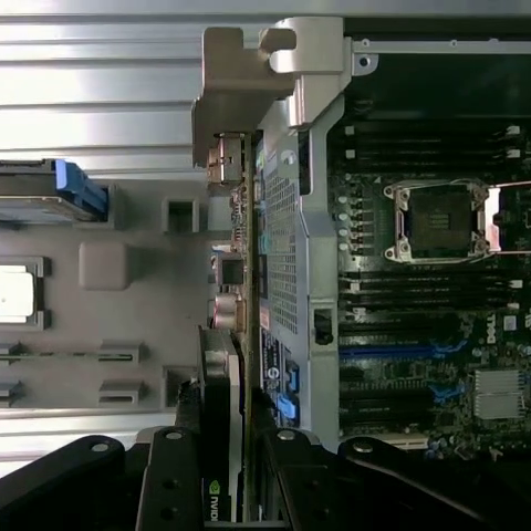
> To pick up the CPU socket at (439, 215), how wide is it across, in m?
0.08 m
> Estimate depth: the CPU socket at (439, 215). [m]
0.39 m
